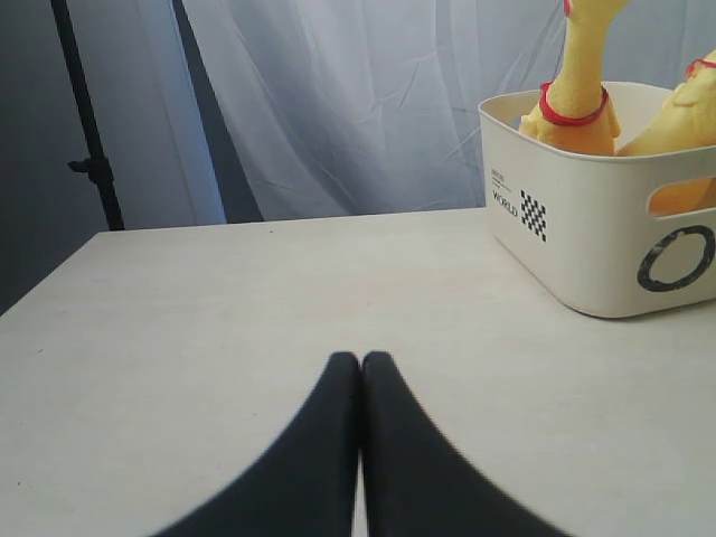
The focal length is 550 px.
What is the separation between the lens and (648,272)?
16.98 inches

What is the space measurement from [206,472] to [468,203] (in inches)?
23.82

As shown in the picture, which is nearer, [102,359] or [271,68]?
[102,359]

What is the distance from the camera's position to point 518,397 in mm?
389

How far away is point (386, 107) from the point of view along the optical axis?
2.666 feet

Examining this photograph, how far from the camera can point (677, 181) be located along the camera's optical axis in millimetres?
398

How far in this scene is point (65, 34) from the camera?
0.728 meters

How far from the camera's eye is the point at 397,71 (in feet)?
2.558

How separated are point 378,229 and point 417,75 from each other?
25.7 cm

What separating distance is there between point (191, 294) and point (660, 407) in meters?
0.424

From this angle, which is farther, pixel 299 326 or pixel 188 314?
pixel 188 314

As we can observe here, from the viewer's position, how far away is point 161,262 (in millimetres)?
644

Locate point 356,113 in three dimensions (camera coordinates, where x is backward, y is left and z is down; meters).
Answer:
(-0.827, 0.001, -0.195)

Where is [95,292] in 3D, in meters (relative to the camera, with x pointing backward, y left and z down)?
(-0.594, 0.279, 0.052)

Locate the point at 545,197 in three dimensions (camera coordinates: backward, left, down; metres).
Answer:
(-0.456, -0.156, -0.038)

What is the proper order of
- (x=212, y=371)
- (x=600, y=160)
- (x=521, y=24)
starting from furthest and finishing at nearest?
1. (x=521, y=24)
2. (x=212, y=371)
3. (x=600, y=160)

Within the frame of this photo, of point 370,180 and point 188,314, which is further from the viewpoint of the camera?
point 370,180

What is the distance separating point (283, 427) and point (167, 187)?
850 millimetres

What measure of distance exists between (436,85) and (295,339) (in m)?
0.460

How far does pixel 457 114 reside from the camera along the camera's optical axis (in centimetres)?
79.2

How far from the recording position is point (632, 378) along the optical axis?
15.53 inches

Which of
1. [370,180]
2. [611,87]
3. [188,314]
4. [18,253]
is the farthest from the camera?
[18,253]

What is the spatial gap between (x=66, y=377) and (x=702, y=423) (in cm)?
47.5
